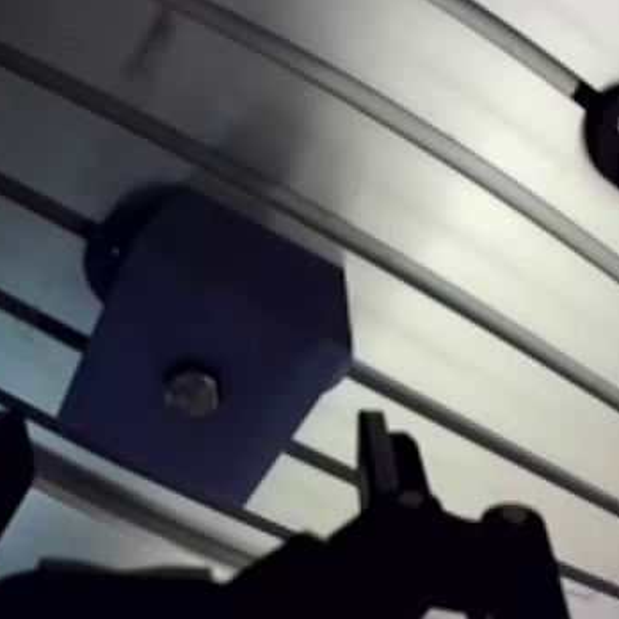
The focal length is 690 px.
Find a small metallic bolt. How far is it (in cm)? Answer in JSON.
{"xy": [191, 385], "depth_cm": 21.4}
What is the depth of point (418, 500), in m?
0.122
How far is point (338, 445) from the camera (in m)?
0.315
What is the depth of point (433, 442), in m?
0.313
